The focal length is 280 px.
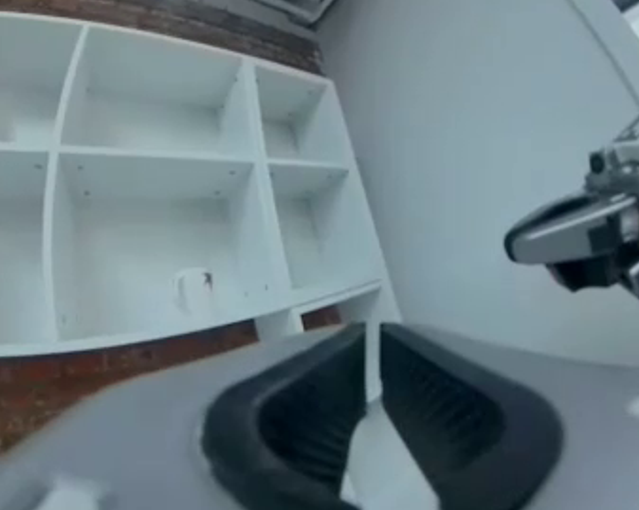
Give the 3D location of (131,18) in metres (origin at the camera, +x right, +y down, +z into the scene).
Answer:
(-0.748, -0.821, 0.756)

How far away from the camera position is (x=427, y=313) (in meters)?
1.047

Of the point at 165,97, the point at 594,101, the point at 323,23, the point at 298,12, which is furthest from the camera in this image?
the point at 323,23

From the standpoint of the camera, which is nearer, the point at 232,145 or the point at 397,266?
the point at 232,145

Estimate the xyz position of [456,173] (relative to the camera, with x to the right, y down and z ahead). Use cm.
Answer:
(45.5, -26.1, 85.5)

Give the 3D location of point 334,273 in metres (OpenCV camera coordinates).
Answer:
(0.047, 0.060, 0.905)

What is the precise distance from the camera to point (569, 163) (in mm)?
569

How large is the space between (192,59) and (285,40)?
32.37 inches

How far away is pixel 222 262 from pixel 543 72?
41.79 inches

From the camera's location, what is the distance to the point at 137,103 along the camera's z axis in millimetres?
696

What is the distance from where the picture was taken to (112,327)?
605mm

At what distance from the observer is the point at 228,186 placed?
2.360 feet

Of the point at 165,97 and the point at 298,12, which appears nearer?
the point at 165,97

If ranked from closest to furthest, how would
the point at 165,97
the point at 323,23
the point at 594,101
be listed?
the point at 594,101 < the point at 165,97 < the point at 323,23

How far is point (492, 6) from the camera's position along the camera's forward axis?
59.7cm

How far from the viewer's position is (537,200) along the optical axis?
663 mm

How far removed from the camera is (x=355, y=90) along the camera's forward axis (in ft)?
3.780

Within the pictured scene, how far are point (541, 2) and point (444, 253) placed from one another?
0.895 metres

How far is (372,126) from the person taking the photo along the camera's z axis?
3.641 feet

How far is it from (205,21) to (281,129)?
2.071ft

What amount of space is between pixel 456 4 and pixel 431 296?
1.094 meters

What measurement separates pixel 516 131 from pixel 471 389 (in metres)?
0.889

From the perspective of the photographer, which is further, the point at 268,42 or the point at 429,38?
the point at 268,42
